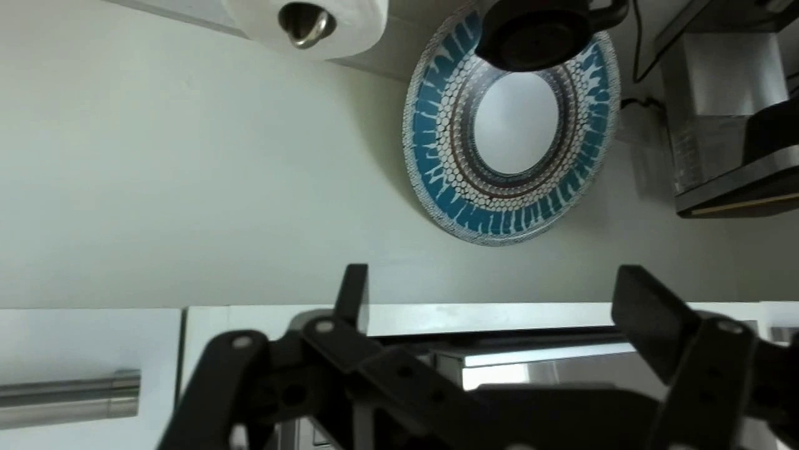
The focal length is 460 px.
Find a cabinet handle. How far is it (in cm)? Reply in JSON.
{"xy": [73, 400], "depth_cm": 17.3}
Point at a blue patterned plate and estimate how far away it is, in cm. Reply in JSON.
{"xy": [509, 132], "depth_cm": 75.6}
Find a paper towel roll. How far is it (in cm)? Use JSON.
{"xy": [359, 39], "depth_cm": 34.9}
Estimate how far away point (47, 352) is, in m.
0.19
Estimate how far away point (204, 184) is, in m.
0.58
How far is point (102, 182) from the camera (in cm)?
52.1
